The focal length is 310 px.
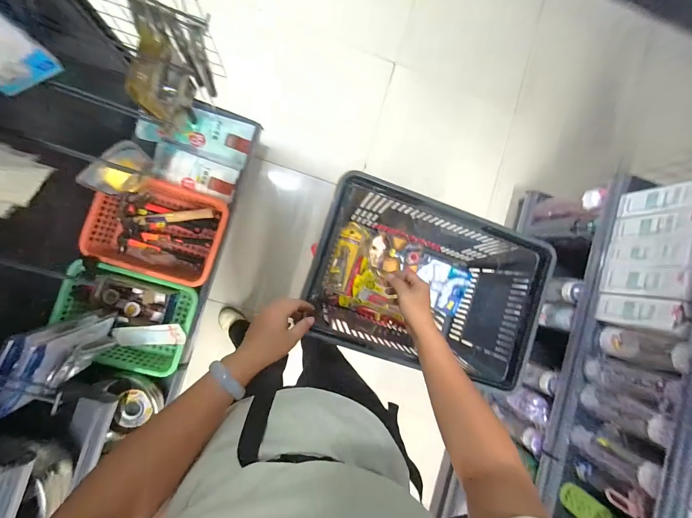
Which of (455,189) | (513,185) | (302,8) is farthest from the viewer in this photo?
(455,189)

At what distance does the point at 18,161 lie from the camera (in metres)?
0.522

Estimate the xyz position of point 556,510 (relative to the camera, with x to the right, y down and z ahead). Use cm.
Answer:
(58.5, 70.1, 85.2)

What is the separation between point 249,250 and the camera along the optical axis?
3.912ft

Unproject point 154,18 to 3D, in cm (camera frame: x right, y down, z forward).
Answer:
(-40.1, -50.3, 63.9)

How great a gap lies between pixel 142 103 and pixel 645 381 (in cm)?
131.1

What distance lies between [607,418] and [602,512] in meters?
0.218

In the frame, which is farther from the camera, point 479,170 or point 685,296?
point 479,170

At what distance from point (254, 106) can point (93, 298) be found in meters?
0.903

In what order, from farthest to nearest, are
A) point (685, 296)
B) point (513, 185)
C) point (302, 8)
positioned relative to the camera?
point (513, 185), point (302, 8), point (685, 296)

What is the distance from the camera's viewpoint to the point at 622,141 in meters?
1.370

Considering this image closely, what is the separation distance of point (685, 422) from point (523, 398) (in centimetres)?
39.7

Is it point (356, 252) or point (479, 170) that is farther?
point (479, 170)

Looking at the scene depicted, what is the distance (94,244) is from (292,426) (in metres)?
0.913

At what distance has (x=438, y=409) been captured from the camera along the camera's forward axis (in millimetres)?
429

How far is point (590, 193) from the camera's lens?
98.5 centimetres

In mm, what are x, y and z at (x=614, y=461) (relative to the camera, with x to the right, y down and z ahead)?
(664, 501, 757)

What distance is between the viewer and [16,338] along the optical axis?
0.562 meters

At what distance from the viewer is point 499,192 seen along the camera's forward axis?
1357 mm

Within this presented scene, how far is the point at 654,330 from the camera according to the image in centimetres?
73.4

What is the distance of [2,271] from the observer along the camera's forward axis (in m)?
0.545

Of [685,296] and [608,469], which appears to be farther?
[608,469]

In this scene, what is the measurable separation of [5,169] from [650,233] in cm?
140.7
